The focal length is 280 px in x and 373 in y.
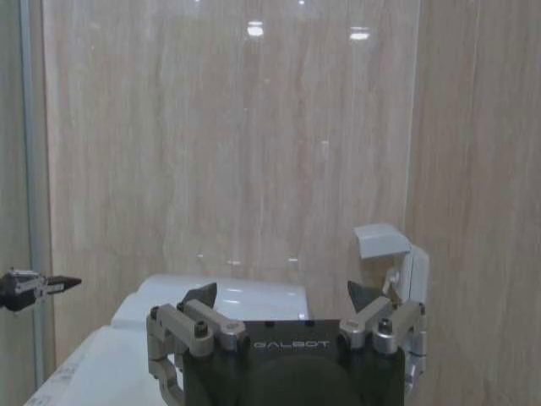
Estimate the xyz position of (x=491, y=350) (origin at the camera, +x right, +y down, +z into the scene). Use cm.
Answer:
(33.9, 16.6, 42.5)

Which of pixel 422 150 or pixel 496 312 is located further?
pixel 422 150

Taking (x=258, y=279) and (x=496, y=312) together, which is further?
(x=258, y=279)

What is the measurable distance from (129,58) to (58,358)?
736mm

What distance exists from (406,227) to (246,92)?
1.698ft

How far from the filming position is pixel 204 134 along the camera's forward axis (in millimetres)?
781

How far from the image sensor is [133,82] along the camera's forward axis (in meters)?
0.79

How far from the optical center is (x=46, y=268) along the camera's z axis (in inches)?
33.44

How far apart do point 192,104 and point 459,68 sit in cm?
64.2

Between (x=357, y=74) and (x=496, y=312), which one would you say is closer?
(x=496, y=312)

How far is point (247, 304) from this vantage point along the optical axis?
57.6 cm

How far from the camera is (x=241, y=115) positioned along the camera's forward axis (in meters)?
0.77

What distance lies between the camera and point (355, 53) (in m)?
0.74

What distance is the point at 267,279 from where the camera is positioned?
2.626 feet

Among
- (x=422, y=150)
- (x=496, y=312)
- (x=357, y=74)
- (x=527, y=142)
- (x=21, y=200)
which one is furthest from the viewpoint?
(x=21, y=200)

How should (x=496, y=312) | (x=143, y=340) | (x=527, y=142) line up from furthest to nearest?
(x=143, y=340)
(x=496, y=312)
(x=527, y=142)

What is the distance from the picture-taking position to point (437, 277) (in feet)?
1.92

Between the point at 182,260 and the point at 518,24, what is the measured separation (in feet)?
2.68

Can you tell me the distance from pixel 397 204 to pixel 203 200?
1.789 feet

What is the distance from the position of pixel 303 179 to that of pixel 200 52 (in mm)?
390

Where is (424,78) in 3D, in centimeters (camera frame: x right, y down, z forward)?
(37.6, -24.0, 68.0)

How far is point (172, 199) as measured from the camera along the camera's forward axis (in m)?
0.80

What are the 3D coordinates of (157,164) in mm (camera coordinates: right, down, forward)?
(-335, -94, 799)
